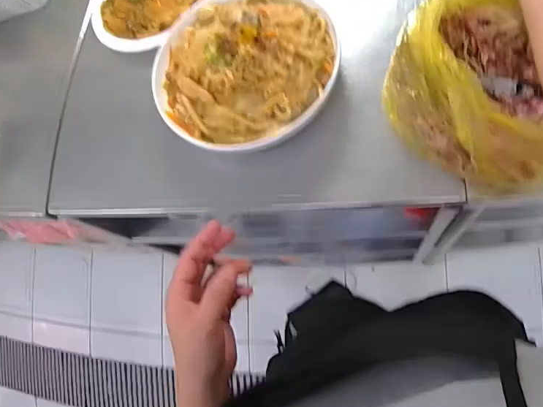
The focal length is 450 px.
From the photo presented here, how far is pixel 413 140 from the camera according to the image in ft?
1.50

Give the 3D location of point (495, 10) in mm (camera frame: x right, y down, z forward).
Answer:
(228, -205, 398)

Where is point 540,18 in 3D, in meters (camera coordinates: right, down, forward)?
(0.225, -0.159, 0.311)

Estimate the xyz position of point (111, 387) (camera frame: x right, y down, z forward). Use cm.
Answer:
(-60.7, 65.8, 146.8)

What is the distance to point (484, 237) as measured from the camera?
106.6cm

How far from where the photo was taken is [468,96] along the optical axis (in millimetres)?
378

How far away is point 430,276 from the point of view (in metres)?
1.29

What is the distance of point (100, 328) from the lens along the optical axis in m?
1.50

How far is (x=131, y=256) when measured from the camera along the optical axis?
1.59 meters

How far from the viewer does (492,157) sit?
0.40 meters

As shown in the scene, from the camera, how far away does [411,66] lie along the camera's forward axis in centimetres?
42.2

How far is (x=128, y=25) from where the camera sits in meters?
0.61
